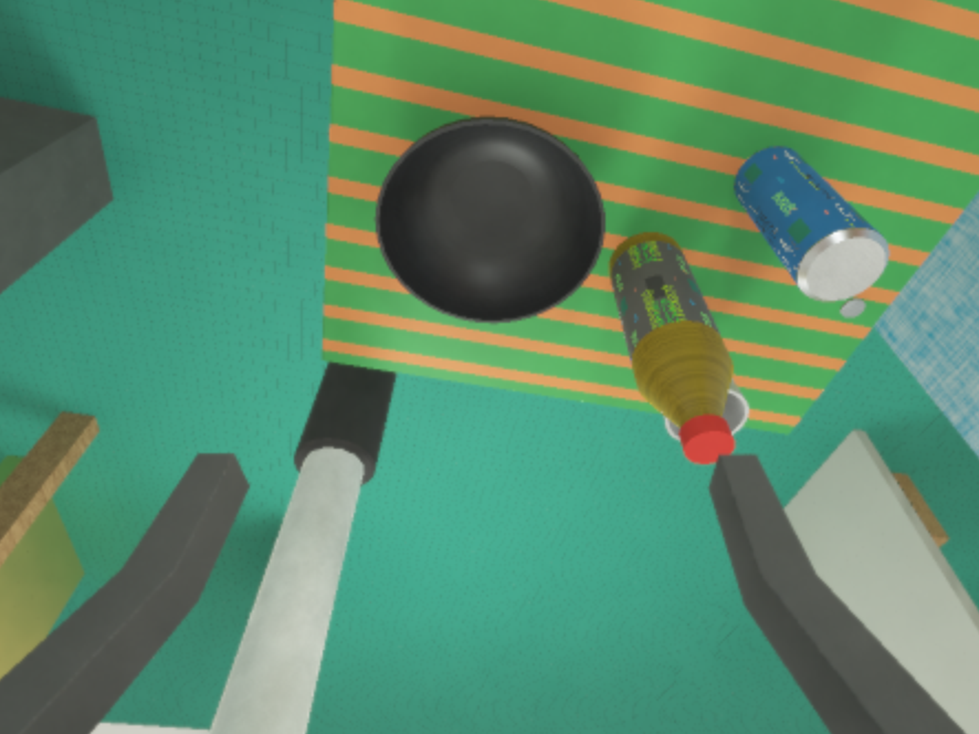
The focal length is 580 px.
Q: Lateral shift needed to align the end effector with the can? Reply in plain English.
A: That's 18.6 cm to the right.
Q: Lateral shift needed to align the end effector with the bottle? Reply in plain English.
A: That's 10.9 cm to the right.
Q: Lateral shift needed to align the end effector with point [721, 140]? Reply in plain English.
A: That's 16.1 cm to the right.
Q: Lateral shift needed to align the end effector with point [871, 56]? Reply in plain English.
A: That's 25.2 cm to the right.
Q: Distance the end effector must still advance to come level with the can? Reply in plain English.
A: Close to 23.8 cm.
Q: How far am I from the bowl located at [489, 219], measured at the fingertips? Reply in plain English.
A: It's 36.6 cm.
